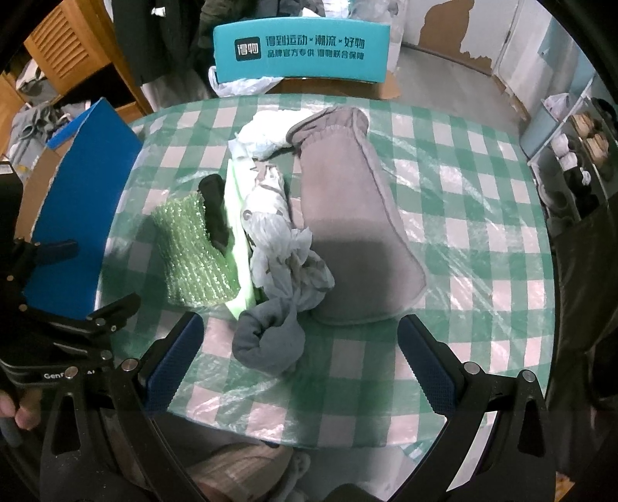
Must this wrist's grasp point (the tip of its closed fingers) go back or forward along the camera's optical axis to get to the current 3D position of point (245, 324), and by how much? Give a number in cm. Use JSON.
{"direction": "forward", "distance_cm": 4.0}

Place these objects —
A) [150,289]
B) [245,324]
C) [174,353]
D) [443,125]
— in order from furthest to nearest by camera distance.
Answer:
[443,125] → [150,289] → [245,324] → [174,353]

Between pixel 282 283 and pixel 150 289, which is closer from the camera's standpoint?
pixel 282 283

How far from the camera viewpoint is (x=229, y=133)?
0.279 m

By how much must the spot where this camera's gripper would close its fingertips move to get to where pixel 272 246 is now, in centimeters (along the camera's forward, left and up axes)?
(5.9, 2.2, 3.9)

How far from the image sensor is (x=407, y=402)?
0.539 feet

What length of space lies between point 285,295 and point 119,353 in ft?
0.673

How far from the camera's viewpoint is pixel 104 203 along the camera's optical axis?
0.232 m

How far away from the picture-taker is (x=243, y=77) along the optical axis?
0.384 meters

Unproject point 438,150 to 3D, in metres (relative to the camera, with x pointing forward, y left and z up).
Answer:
(0.249, -0.178, 0.128)

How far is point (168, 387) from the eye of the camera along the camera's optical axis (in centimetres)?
6.8

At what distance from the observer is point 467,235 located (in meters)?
0.222

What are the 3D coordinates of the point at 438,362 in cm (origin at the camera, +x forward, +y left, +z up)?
(6.7, -4.9, -4.0)

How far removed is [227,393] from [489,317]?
27.6 cm

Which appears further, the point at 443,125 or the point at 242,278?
the point at 443,125

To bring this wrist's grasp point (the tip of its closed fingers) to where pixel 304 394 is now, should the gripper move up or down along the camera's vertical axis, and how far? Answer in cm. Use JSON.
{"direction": "down", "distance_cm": 8.6}

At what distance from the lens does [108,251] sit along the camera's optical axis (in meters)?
0.230

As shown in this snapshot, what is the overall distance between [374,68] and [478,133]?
24.3 centimetres

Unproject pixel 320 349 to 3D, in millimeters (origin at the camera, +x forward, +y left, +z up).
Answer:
(197, -19, -88)

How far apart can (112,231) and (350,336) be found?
1.009 ft

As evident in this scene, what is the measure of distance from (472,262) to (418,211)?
0.086 metres

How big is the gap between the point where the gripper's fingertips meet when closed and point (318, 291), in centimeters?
5.6

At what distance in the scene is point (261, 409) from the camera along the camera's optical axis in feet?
0.551

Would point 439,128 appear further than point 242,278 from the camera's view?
Yes

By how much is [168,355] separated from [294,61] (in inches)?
19.42

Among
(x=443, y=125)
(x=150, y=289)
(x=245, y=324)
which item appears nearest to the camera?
(x=245, y=324)

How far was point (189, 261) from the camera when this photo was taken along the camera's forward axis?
7.82 inches
